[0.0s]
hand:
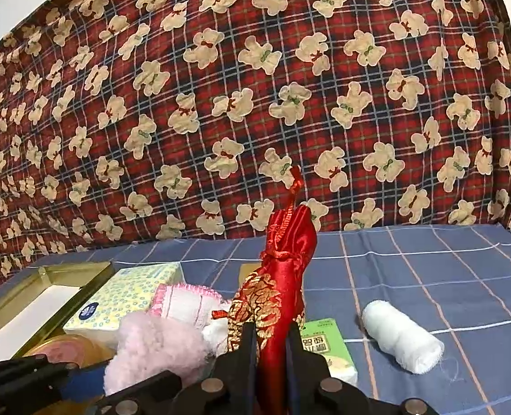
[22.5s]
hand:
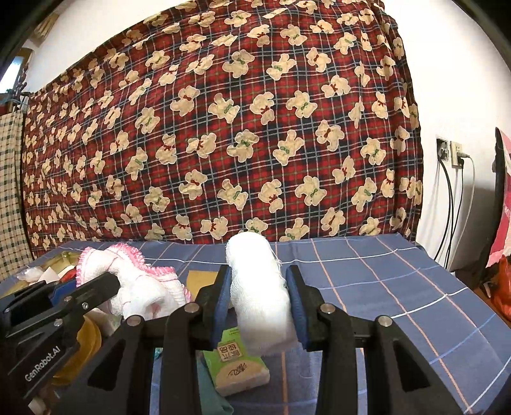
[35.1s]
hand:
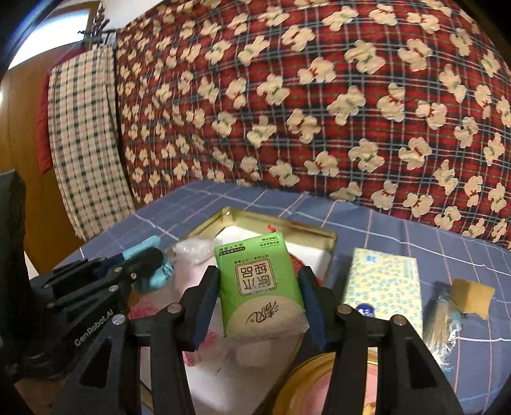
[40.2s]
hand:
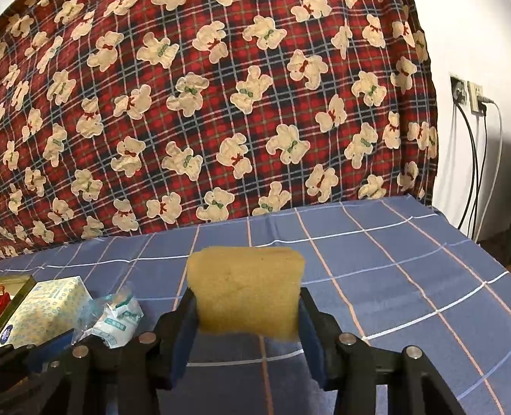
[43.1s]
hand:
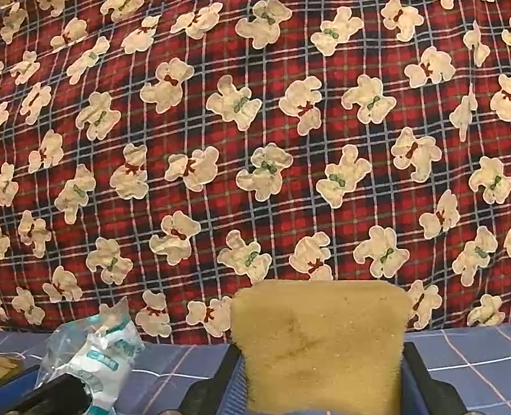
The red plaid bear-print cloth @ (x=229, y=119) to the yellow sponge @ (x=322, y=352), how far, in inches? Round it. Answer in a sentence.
The red plaid bear-print cloth @ (x=229, y=119) and the yellow sponge @ (x=322, y=352) are 16 in apart.
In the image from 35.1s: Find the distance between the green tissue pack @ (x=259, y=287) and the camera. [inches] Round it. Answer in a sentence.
The distance between the lens and the green tissue pack @ (x=259, y=287) is 4 in.
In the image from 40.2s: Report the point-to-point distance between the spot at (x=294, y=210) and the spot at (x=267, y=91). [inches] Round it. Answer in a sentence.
The real-world distance between the spot at (x=294, y=210) and the spot at (x=267, y=91) is approximately 9 in.
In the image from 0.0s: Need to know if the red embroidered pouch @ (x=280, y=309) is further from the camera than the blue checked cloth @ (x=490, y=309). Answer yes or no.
No.
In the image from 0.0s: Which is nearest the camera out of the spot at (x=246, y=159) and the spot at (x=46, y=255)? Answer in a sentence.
When the spot at (x=246, y=159) and the spot at (x=46, y=255) are compared by distance to the camera, the closer is the spot at (x=246, y=159).
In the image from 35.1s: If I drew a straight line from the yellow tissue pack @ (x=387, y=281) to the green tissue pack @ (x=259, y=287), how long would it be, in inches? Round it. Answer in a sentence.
The vector from the yellow tissue pack @ (x=387, y=281) to the green tissue pack @ (x=259, y=287) has a length of 6 in.
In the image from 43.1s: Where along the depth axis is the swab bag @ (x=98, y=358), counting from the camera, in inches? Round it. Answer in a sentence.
Measured from the camera, the swab bag @ (x=98, y=358) is 6 in away.
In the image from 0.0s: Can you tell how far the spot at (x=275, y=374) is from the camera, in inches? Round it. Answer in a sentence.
The range from the camera to the spot at (x=275, y=374) is 4 in.
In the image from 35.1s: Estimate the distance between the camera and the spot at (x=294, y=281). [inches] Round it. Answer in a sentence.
In camera coordinates, the spot at (x=294, y=281) has a depth of 4 in.
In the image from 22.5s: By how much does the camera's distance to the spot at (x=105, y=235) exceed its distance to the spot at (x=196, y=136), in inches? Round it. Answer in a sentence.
Subtracting the depth of the spot at (x=196, y=136) from that of the spot at (x=105, y=235) gives 3 in.
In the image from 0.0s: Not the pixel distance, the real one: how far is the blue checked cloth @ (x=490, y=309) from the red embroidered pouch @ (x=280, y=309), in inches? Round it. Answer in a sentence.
Measured point to point, the blue checked cloth @ (x=490, y=309) and the red embroidered pouch @ (x=280, y=309) are 11 in apart.
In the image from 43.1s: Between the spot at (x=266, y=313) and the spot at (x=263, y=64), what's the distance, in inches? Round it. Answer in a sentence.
The spot at (x=263, y=64) lies at a distance from the spot at (x=266, y=313) of about 17 in.
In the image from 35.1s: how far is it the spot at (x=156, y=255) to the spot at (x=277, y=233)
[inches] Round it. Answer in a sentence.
The 3D distance between the spot at (x=156, y=255) and the spot at (x=277, y=233) comes to 4 in.
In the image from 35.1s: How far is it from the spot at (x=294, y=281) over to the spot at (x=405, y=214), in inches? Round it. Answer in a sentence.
The straight-line distance between the spot at (x=294, y=281) and the spot at (x=405, y=214) is 16 in.
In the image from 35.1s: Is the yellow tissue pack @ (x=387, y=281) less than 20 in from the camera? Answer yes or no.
Yes.
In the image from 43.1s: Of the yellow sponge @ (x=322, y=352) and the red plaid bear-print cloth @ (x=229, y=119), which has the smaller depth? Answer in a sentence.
Between the yellow sponge @ (x=322, y=352) and the red plaid bear-print cloth @ (x=229, y=119), the lens is nearest to the yellow sponge.
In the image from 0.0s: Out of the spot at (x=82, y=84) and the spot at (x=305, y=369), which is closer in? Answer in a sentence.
Between the spot at (x=82, y=84) and the spot at (x=305, y=369), the lens is nearest to the spot at (x=305, y=369).
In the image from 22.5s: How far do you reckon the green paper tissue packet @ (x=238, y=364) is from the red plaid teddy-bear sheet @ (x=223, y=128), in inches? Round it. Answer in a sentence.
The estimated distance from the red plaid teddy-bear sheet @ (x=223, y=128) to the green paper tissue packet @ (x=238, y=364) is 17 in.
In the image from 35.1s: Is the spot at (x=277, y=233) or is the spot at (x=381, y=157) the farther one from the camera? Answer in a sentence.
As for the spot at (x=277, y=233) and the spot at (x=381, y=157), the farther away is the spot at (x=381, y=157).
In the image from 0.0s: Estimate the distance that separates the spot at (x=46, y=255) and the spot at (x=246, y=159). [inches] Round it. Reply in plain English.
Straight-line distance, the spot at (x=46, y=255) to the spot at (x=246, y=159): 27 in.
